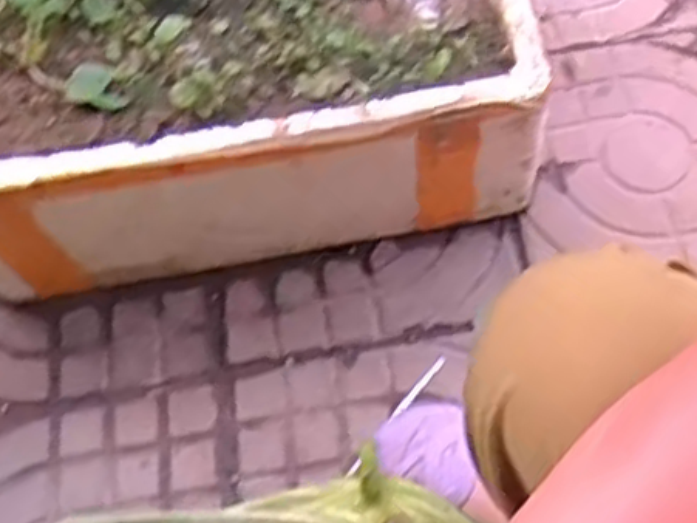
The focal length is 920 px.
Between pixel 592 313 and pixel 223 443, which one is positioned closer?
pixel 592 313

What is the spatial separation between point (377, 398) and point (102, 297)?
0.299 m

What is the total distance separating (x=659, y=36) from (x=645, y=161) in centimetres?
19.7

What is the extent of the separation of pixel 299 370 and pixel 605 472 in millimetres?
615

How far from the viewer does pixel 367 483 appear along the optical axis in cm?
75.8

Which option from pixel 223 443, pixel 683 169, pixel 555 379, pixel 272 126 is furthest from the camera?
pixel 683 169

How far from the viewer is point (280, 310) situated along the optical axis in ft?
3.106

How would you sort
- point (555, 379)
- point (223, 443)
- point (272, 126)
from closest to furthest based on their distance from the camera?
1. point (555, 379)
2. point (272, 126)
3. point (223, 443)

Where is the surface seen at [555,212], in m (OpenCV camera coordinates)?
(0.221, -0.052, 0.973)

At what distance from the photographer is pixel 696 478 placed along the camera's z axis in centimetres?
30.6

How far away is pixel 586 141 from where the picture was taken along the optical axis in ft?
3.315

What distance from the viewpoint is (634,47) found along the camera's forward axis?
1.080 m

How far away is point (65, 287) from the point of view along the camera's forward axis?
922 millimetres

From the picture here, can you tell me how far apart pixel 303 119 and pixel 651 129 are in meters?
0.455

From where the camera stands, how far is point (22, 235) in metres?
0.851

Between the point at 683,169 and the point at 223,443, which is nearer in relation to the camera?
the point at 223,443

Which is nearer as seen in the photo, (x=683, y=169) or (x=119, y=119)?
(x=119, y=119)

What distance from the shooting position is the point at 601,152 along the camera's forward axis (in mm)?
1005

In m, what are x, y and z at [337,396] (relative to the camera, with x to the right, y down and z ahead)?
(-0.009, 0.128, 0.901)

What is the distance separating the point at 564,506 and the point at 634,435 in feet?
0.112

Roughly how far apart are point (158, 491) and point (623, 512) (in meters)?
0.640

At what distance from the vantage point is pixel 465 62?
0.811m

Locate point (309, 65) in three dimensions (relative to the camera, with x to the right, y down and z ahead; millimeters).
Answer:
(-34, -172, 807)
